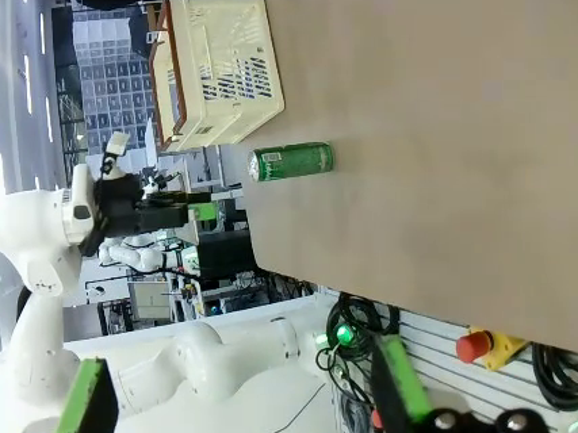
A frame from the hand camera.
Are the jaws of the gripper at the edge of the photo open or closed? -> Open, spread apart
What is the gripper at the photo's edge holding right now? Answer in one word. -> Nothing
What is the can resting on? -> The can is on the brown tabletop.
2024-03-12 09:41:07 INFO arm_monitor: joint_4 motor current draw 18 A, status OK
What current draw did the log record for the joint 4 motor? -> The log recorded a current draw of 18 A.
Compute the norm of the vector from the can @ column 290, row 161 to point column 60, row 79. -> 5658 millimeters.
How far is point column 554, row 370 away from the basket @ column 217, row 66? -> 784 millimeters.
